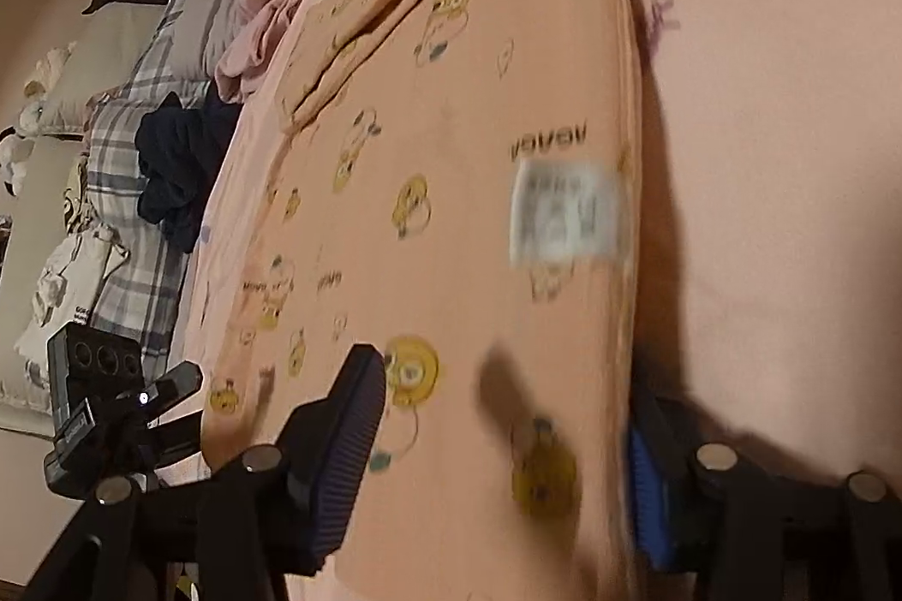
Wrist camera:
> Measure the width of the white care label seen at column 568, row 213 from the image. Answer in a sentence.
The span of the white care label seen at column 568, row 213 from edge to edge is 2.7 centimetres.
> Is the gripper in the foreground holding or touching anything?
Its open jaws are on either side of the edge of the peach printed cloth, but it doesn't appear to have gripped it yet.
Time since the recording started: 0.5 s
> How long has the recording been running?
The recording has been running for 0.5 seconds.
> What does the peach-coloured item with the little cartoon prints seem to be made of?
Soft fabric
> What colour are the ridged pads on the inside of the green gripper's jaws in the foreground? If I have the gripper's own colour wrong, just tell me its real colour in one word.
Black
